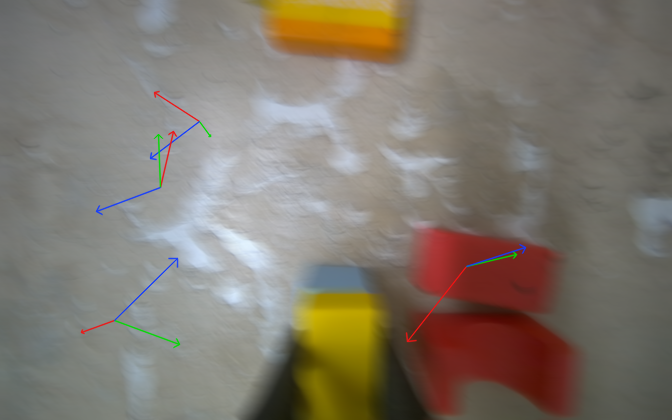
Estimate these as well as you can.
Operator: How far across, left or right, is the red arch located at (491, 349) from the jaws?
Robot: Right 7.9 cm
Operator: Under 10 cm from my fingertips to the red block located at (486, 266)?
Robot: Yep
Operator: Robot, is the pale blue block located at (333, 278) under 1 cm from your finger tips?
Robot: Nope
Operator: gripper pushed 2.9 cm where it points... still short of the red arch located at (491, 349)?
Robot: Nope
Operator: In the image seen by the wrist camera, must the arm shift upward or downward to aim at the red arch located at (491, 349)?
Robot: Down
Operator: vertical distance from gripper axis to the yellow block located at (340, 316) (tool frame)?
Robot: Up 1.9 cm
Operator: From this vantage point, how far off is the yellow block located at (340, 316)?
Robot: Around 8.2 cm
